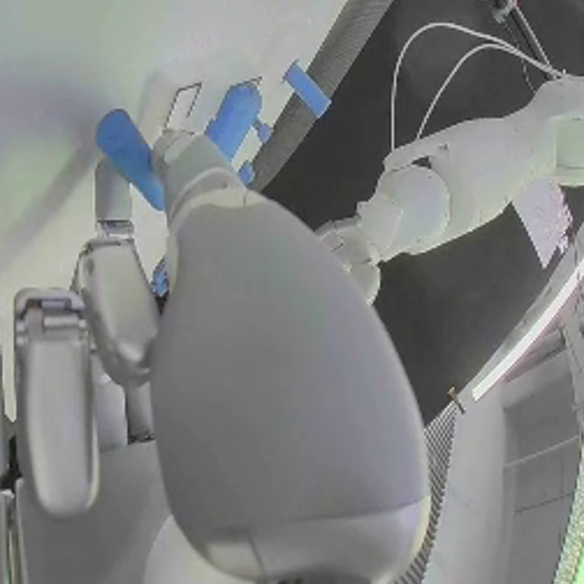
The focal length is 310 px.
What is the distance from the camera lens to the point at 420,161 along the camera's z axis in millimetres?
402

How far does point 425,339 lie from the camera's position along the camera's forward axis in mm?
1211

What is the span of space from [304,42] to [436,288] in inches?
41.51

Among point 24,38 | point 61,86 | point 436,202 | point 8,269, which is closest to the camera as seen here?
point 24,38

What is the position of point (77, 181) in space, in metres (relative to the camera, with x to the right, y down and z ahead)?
(-0.091, -0.038, 0.109)

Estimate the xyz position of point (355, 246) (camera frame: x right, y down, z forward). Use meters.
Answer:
(0.079, -0.043, 0.392)

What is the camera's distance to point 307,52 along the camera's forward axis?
285 millimetres

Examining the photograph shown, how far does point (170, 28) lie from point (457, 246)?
3.942 ft

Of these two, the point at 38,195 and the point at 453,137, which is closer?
the point at 38,195

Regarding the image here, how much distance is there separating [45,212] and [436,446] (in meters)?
2.421

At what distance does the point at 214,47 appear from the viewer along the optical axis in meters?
0.138

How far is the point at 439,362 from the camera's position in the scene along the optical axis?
1.224m

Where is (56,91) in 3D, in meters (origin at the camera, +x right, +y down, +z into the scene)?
(-0.070, -0.051, 0.070)

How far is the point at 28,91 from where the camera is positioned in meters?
0.060

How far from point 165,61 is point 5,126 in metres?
0.073

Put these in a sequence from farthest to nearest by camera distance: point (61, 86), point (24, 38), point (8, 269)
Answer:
1. point (8, 269)
2. point (61, 86)
3. point (24, 38)

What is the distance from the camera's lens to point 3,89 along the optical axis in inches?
2.00

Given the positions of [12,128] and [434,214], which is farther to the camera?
[434,214]

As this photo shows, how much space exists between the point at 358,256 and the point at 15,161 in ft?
1.191

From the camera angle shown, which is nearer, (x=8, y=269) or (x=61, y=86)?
(x=61, y=86)

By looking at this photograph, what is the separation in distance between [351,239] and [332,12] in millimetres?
208

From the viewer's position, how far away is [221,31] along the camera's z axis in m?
0.132

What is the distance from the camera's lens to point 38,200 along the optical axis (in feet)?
0.301
